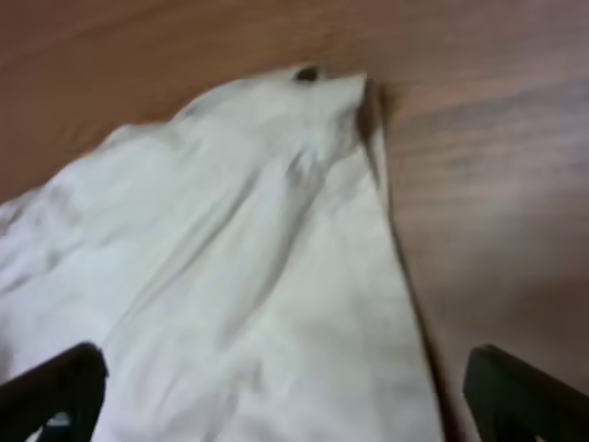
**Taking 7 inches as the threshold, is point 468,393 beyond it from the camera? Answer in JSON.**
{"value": false}

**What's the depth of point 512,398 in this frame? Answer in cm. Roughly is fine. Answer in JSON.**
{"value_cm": 8}

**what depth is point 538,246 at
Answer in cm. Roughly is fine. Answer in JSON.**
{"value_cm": 18}

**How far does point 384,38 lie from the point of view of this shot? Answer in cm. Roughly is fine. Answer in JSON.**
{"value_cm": 21}

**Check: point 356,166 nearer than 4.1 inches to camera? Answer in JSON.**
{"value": false}

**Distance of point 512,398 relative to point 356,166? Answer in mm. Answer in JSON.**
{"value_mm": 160}

